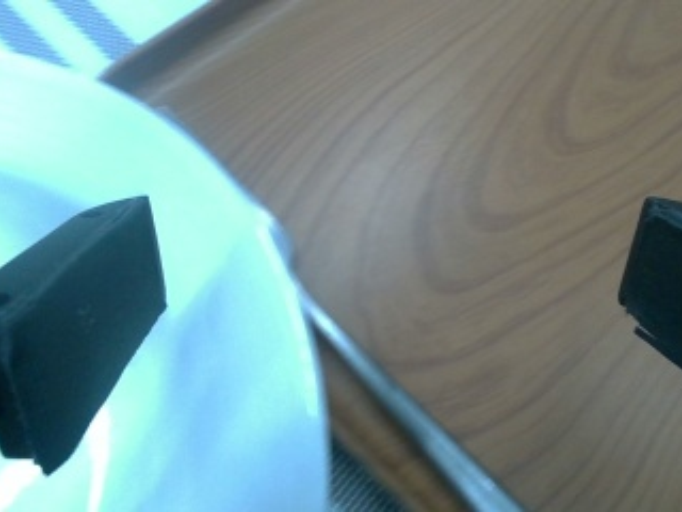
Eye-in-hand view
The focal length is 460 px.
Prompt: Between point <521, 222> and point <572, 400>, what's the distance, in m? Answer in a sentence.
Response: The real-world distance between point <521, 222> and point <572, 400> is approximately 0.059 meters.

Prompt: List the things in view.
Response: White dish, brown wood-grain surface, dark gripper fingers, thin shiny strip, striped pale surface

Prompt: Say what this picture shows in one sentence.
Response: A close-up view between two dark gripper fingers shows a glossy white round dish beside a brown wood-grain surface.

Prompt: please estimate depth for point <376, 485>
Report lengths in m. Tell me briefly.
Response: The depth of point <376, 485> is 0.129 meters.

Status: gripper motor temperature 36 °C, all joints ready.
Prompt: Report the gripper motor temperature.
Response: 36 °C

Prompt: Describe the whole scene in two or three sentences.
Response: A shiny white dish with a curved rim fills the left side, next to a brown wood-grain surface with a raised edge. Dark gripper fingers reach in from the left and right, and a striped pale fabric-like surface shows in the top left corner. A thin shiny strip runs diagonally from the dish toward the bottom of the view.

